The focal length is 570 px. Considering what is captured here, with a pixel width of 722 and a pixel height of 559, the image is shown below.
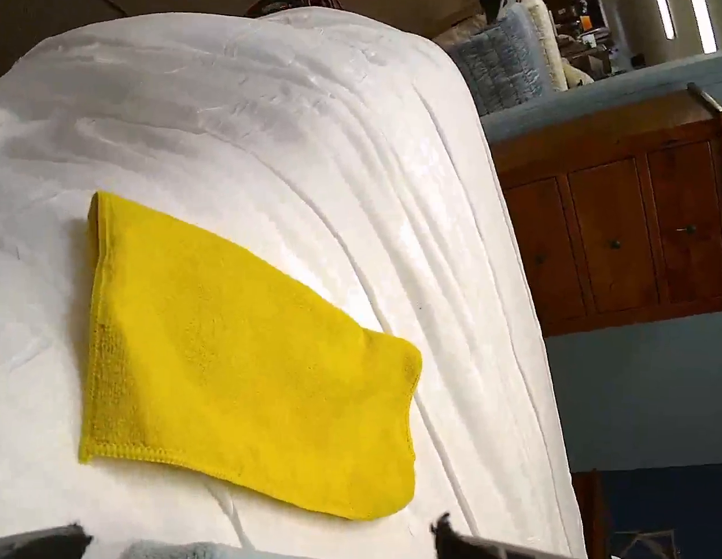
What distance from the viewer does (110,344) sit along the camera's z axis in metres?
0.208

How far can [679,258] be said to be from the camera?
1767 mm

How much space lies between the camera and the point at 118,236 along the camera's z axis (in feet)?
0.781

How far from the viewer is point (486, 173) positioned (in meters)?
0.901

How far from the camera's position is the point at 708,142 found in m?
1.615

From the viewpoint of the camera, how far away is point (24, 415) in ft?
0.594

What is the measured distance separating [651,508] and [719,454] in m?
0.416

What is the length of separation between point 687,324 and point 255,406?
2.375 metres

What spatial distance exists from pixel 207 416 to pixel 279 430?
2.45 inches

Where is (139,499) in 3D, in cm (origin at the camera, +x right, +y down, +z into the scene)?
(-8.8, 8.7, 20.7)

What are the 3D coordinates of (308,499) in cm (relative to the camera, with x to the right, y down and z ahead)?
(-2.5, 11.6, 28.9)

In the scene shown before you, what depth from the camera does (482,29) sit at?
3.439m

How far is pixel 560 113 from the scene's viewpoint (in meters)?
2.145

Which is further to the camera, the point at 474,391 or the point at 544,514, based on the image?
the point at 544,514

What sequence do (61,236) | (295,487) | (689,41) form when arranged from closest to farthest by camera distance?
(61,236), (295,487), (689,41)

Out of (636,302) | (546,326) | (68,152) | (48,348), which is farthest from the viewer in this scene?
(546,326)

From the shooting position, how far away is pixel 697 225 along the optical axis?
1712 millimetres

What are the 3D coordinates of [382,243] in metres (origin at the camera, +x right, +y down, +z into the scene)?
(0.019, -0.033, 0.491)

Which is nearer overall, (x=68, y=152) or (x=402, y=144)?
(x=68, y=152)

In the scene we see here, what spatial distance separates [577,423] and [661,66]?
1.487m

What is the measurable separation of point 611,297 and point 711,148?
0.528 metres

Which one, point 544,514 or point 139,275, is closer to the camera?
point 139,275

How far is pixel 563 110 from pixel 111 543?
222.8 cm
